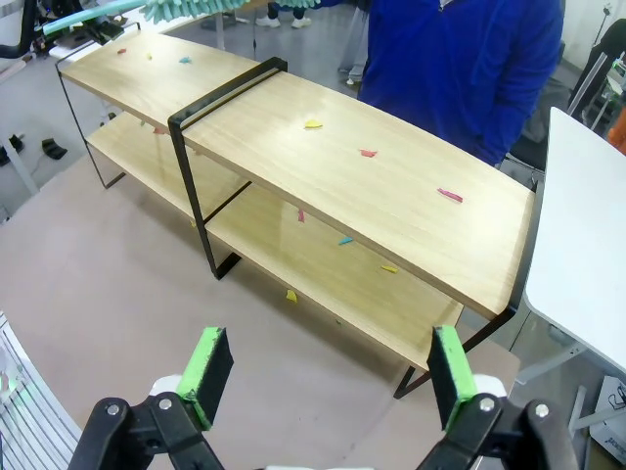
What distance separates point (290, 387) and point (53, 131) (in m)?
2.929

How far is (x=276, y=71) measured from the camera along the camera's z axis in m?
0.473

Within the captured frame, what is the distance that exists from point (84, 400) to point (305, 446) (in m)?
0.400

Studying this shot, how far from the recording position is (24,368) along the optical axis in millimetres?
621

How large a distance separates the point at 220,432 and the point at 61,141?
8.831ft

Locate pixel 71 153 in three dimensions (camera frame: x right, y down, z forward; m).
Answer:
(-1.754, -0.644, 2.088)

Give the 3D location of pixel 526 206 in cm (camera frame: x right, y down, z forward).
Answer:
(25.5, -4.3, 36.9)

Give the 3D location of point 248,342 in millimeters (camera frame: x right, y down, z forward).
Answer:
(-113, 175, 596)

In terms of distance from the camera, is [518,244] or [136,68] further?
[136,68]

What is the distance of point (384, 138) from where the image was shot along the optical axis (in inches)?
16.00

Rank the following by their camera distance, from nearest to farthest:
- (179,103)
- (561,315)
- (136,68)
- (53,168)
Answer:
(179,103), (136,68), (561,315), (53,168)

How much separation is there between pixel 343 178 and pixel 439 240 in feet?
0.379

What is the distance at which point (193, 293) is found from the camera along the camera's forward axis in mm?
641

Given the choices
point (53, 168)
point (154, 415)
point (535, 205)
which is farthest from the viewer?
point (53, 168)

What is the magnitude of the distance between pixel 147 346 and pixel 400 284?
45.0cm

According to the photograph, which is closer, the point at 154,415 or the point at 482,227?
the point at 154,415

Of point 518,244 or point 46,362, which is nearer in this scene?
point 518,244

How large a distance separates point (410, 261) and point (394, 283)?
0.641ft

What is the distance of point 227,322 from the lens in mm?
614

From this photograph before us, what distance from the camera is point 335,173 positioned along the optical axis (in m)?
0.363

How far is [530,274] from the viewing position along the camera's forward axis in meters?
0.749

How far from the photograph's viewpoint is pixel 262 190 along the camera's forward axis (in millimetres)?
586

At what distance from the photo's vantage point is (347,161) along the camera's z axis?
1.234ft
